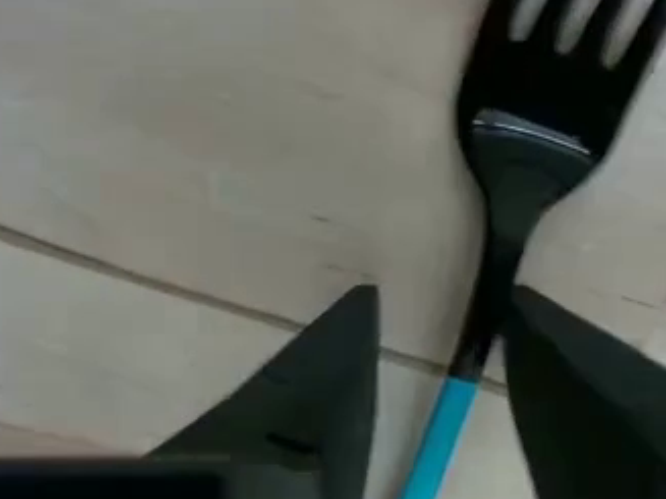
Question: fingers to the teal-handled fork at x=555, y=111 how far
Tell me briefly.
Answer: Right now, the teal-handled fork at x=555, y=111 is 1.6 in from the gripper tips.

